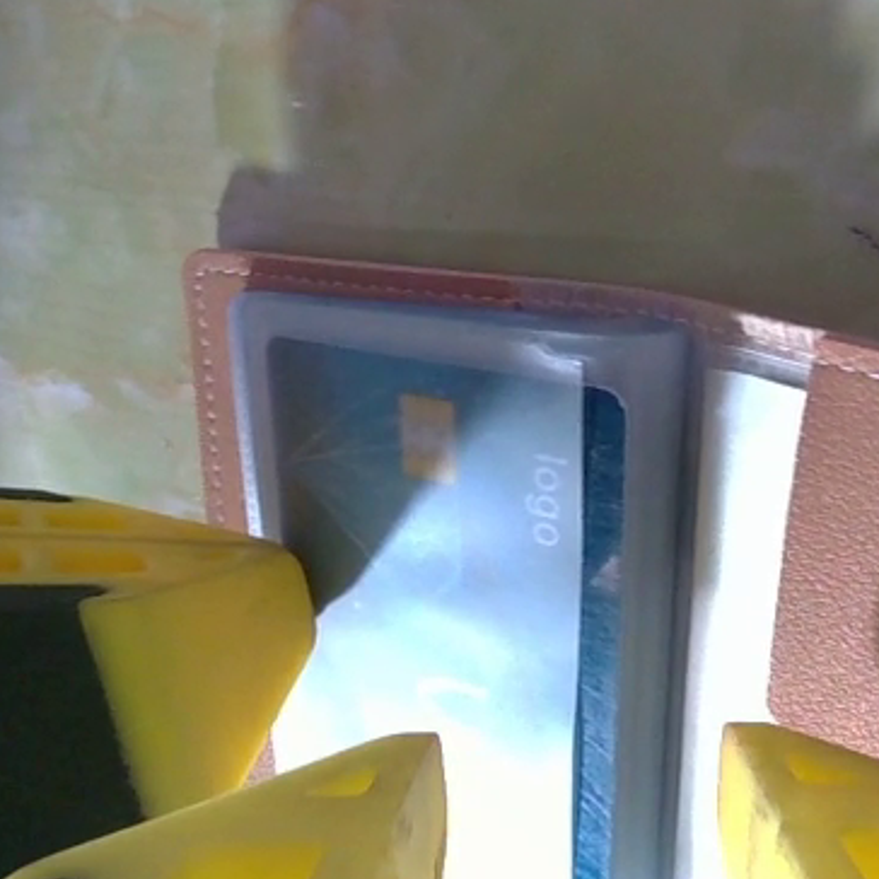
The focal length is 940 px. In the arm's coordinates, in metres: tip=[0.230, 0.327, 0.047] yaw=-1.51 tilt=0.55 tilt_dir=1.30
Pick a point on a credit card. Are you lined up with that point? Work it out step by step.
Credit card: pixel (438, 525)
Spot straight below the gripper: (685, 655)
Gap right in the image ≈ -0.030 m
Gap up in the image ≈ 0.014 m
Image right, in the arm's axes = (cos(yaw), sin(yaw)) = (cos(-1.51), sin(-1.51)) = (0.061, -0.998)
Image up, in the arm's axes = (-sin(yaw), cos(yaw)) = (0.998, 0.061)
Move = gap right · image right + gap up · image up = -0.030 · (0.061, -0.998) + 0.014 · (0.998, 0.061) = (0.012, 0.031) m
Target = tip + move = (0.230, 0.327) + (0.012, 0.031) = (0.242, 0.358) m
Length of the move = √(0.012² + 0.031²) = 0.033 m
Lined up (within 0.02 m)? 0.033 ≥ 0.02, so no
